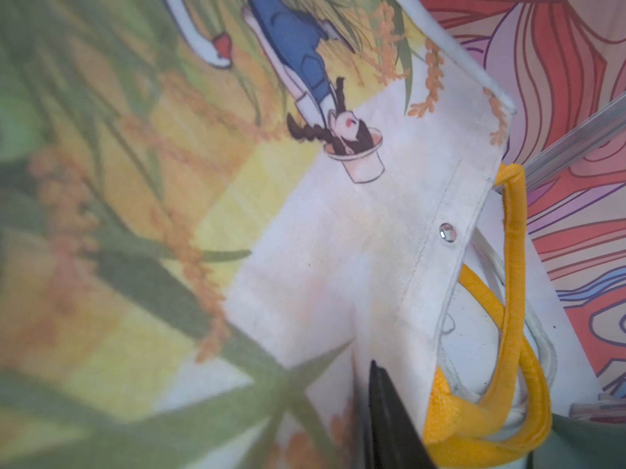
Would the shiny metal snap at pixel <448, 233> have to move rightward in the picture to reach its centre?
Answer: no
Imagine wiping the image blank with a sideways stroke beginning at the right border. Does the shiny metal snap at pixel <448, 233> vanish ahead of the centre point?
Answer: yes
